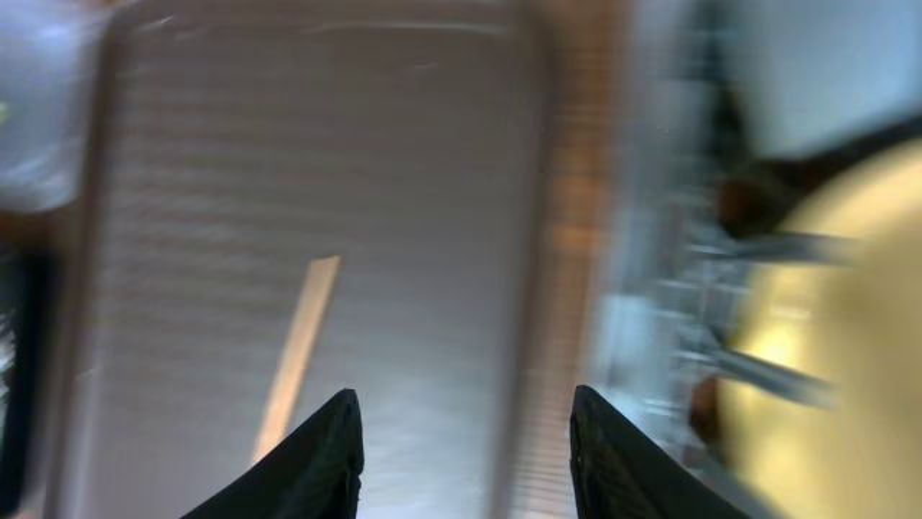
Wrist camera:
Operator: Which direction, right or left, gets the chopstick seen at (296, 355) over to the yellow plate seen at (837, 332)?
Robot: Right
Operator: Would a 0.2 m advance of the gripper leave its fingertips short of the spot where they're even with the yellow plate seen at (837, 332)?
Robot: No
